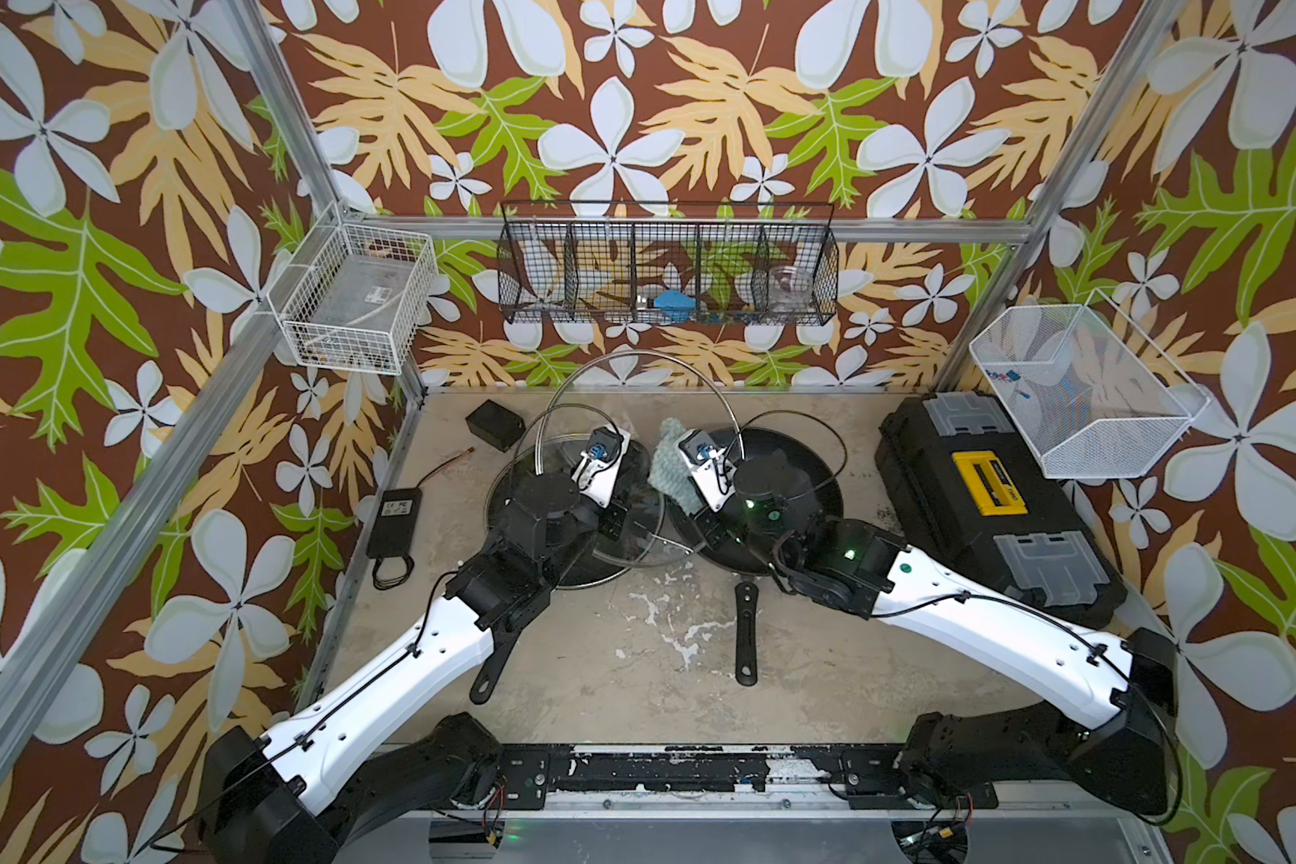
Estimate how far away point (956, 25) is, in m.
0.740
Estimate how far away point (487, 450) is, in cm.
112.4
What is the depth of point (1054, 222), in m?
0.927
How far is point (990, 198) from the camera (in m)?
0.932
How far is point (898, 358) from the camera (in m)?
1.203
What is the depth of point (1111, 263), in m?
0.800
